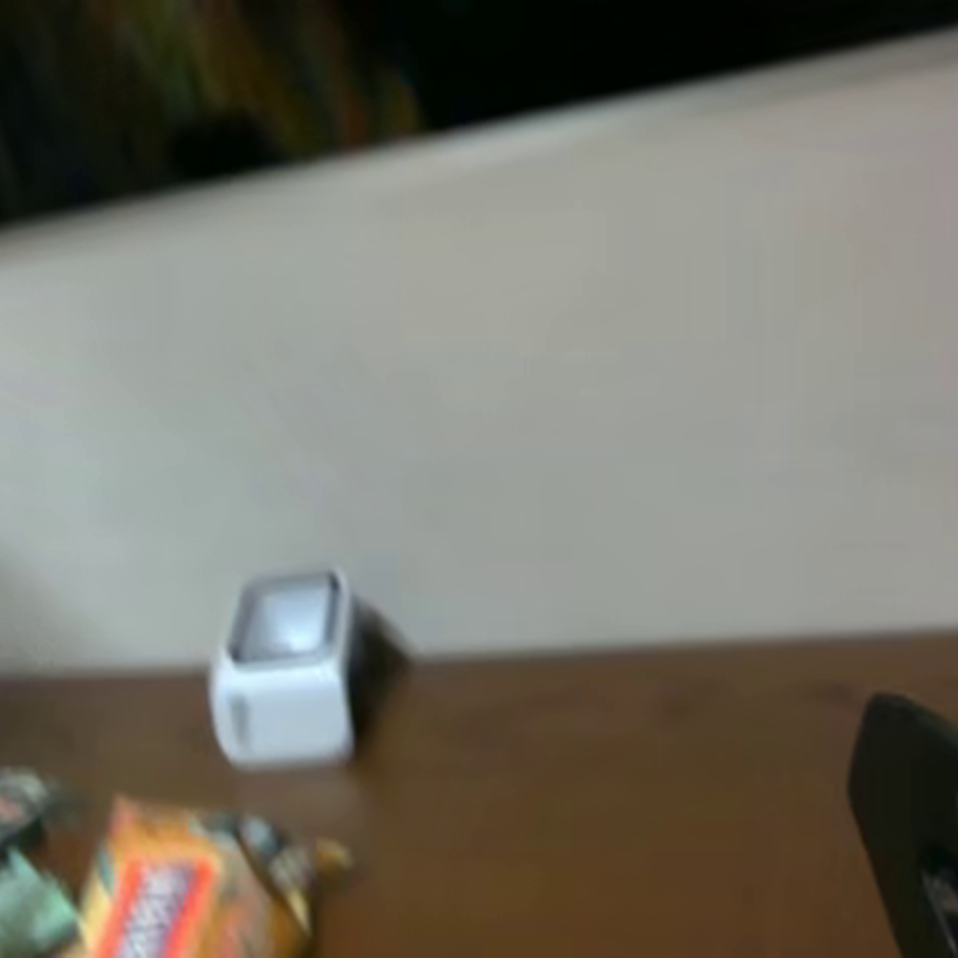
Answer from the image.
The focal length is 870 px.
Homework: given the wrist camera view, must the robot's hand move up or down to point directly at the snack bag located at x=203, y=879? down
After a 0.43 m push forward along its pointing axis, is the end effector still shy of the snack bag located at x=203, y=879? No.
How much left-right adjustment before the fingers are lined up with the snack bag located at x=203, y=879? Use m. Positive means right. -0.084
